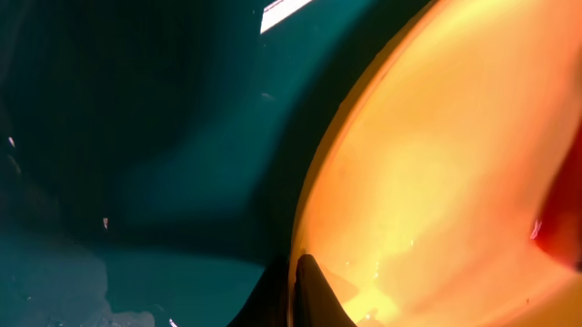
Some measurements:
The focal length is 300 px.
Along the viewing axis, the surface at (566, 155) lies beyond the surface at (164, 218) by 1.3 in.
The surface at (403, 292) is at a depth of 4.5 in.
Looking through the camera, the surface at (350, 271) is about 4.0 in away.
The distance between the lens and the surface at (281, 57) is 2.8 in.
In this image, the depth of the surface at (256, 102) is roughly 3.0 in.
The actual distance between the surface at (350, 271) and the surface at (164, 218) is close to 2.5 in.
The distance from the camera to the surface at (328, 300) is 2.5 in.
